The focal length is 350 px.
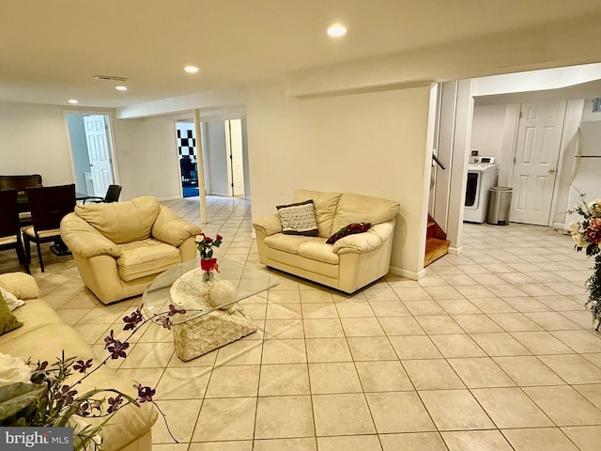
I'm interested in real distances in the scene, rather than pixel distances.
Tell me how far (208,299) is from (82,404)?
1.63 metres

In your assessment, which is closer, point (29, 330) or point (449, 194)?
point (29, 330)

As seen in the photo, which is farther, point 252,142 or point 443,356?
point 252,142

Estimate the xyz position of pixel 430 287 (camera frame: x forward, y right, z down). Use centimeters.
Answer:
(358, 134, 63)

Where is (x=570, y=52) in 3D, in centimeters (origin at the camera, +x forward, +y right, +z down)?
(244, 190, -122)

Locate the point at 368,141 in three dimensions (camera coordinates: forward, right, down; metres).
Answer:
(3.84, 0.75, -0.93)

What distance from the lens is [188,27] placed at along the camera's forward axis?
2.46 meters

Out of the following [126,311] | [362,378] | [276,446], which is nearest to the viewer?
[276,446]

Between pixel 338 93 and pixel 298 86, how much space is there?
0.50 m

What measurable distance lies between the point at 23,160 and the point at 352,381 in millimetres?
7367

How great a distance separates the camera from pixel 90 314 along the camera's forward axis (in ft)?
9.99

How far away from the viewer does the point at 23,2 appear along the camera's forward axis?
201cm

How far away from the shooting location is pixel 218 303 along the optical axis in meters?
2.34

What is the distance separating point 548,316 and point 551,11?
2.31 m

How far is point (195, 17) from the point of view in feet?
7.42

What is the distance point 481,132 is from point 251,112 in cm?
439

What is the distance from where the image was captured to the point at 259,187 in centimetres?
509

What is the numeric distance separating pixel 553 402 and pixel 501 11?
2.39 meters

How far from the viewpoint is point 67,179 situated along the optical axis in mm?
7086

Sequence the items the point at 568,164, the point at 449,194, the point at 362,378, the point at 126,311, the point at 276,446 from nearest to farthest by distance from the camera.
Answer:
the point at 276,446, the point at 362,378, the point at 126,311, the point at 449,194, the point at 568,164

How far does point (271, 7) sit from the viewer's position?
2092 mm

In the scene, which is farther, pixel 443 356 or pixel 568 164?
pixel 568 164

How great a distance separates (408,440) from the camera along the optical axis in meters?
1.73
